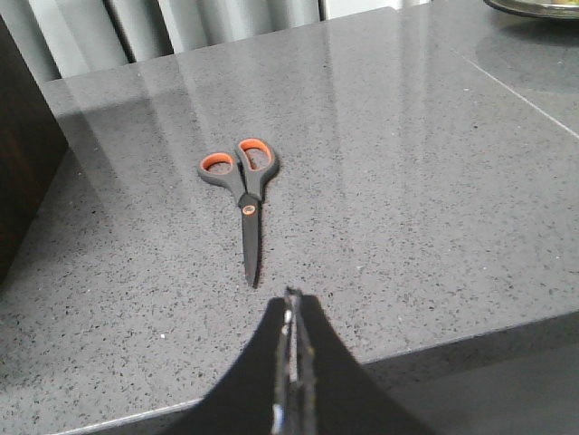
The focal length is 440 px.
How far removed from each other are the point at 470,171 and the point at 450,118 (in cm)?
9.7

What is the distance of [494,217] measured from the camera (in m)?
0.335

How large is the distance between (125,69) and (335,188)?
0.502 m

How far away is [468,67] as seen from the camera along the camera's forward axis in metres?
0.542

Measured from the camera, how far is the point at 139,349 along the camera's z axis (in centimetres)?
29.1

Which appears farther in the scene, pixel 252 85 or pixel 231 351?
pixel 252 85

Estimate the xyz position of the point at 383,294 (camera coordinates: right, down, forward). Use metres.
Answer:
(0.060, 0.058, 0.295)

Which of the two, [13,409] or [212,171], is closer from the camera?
[13,409]

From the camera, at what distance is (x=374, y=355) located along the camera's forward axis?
263 millimetres

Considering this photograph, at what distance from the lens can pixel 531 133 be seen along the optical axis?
1.353 ft

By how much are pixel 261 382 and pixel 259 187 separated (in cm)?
32.8

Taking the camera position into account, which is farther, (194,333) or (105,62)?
(105,62)

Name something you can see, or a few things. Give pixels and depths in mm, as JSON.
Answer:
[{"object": "tabletop", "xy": [407, 181], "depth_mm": 385}, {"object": "scissors", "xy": [245, 194], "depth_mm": 394}]

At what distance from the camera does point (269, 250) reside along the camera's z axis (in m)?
0.346

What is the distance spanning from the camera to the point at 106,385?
0.901 ft

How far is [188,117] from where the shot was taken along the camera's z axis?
556mm

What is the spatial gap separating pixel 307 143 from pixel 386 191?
119 millimetres

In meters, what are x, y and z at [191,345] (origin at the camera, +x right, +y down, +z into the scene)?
(-0.066, 0.089, 0.288)
